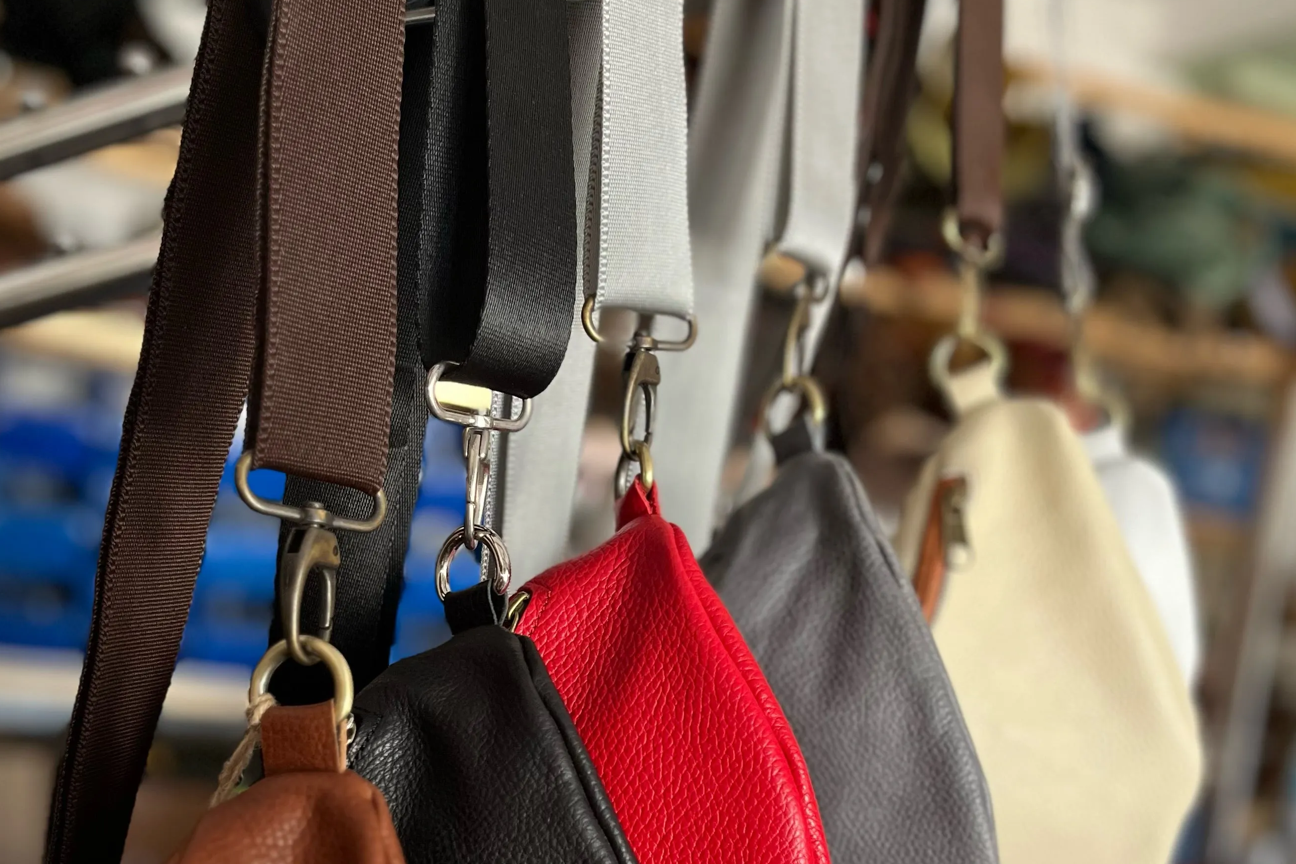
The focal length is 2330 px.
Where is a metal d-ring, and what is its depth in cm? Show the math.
Location: (303, 509)
Opposite edges: (235, 484), (377, 526)
Apparent size = √((377 - 235)² + (526 - 484)²) = 148 px
Real size ≈ 4.3 cm
Distance from the camera = focal length · real size / apparent size = 2330 · 4.3 / 148 = 67.7 cm
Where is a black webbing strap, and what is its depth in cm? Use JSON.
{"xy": [467, 218], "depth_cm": 75.3}
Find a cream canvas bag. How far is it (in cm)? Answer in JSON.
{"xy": [1034, 584], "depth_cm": 94.8}
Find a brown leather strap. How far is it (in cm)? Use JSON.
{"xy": [241, 336], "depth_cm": 74.3}
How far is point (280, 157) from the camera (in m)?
0.67
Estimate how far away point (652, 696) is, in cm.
74.9
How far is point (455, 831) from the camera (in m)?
0.70
